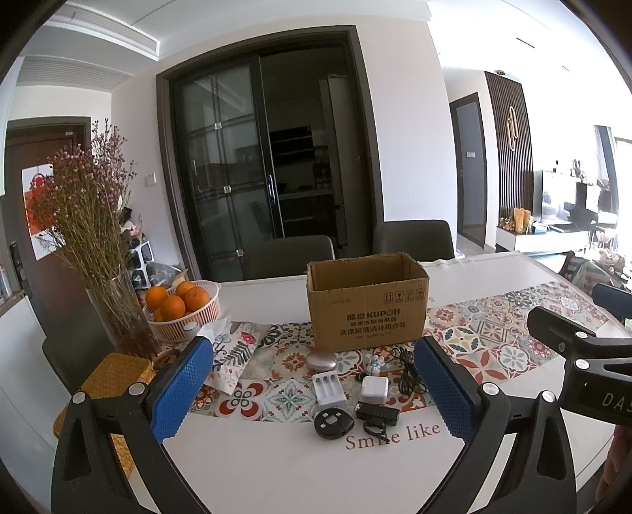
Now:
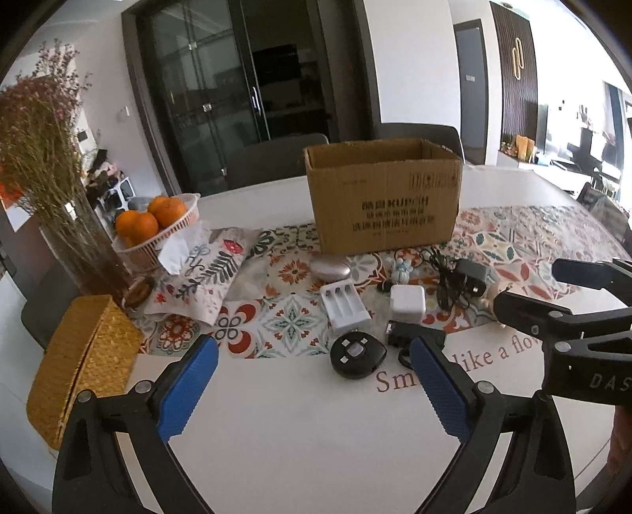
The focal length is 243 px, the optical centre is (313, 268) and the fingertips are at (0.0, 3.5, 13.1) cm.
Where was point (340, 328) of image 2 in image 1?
[324, 405]
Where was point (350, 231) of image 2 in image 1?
[338, 335]
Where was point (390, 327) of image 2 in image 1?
[358, 406]
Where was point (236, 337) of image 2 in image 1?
[247, 405]
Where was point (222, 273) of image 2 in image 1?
[239, 357]
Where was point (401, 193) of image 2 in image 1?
[377, 307]
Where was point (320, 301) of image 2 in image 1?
[311, 386]
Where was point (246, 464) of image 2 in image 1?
[247, 490]
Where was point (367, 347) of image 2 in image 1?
[340, 419]
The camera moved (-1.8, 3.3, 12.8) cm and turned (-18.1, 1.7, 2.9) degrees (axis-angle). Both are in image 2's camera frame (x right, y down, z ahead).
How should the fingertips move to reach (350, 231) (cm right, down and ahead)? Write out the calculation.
Match in image 1: (338, 335)
Lens distortion: too large to triangulate
Depth by eye ~ 35.8 cm
Right of the camera ~ 5.6 cm
Down from the camera ~ -5.6 cm
Offset = (right, down, depth) - fingertips = (5.6, -5.6, 35.8) - (0.0, 3.5, 13.1) = (5.6, -9.1, 22.7) cm
Would the fingertips close on that exact spot? no
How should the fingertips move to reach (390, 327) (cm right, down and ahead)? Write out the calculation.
Match in image 1: (358, 406)
Lens distortion: too large to triangulate
Depth by eye ~ 25.6 cm
Right of the camera ~ 8.6 cm
Down from the camera ~ 6.5 cm
Offset = (right, down, depth) - fingertips = (8.6, 6.5, 25.6) - (0.0, 3.5, 13.1) = (8.6, 3.0, 12.5) cm
Would the fingertips close on that exact spot? no
